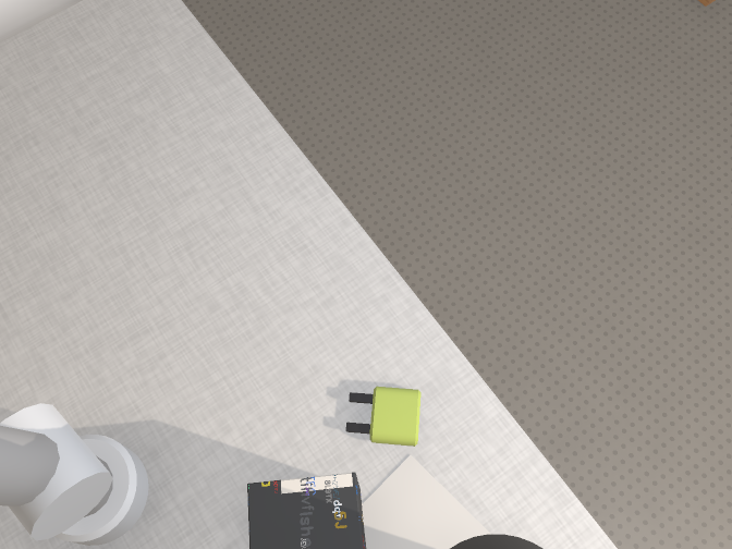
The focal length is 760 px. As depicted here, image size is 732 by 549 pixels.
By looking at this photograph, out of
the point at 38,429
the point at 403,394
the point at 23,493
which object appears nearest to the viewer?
the point at 23,493

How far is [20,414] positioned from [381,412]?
23.7 cm

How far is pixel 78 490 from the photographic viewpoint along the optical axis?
0.44m

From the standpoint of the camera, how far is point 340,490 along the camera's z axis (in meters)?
0.47

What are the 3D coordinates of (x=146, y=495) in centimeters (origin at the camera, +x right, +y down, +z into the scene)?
(-15.5, 15.5, 53.5)

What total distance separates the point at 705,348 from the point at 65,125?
1074mm

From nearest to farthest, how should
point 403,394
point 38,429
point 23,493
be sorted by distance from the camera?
point 23,493, point 38,429, point 403,394

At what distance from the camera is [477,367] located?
4.254 ft

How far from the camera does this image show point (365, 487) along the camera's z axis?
53.9 cm

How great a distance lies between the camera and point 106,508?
0.51 m

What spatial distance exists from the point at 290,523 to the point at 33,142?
42.1cm

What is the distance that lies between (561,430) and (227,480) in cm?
82.5

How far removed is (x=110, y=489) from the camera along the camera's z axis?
0.51 metres

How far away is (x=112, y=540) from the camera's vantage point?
0.53 meters

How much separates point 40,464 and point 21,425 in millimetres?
39

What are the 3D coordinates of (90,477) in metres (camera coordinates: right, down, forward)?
(-0.159, 0.118, 0.439)

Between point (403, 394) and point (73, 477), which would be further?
point (403, 394)

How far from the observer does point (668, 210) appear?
4.605ft

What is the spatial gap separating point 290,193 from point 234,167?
0.06 m

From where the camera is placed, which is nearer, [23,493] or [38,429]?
[23,493]

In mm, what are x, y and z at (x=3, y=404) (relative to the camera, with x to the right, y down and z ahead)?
(-275, 99, 573)

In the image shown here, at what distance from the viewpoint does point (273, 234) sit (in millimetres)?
623
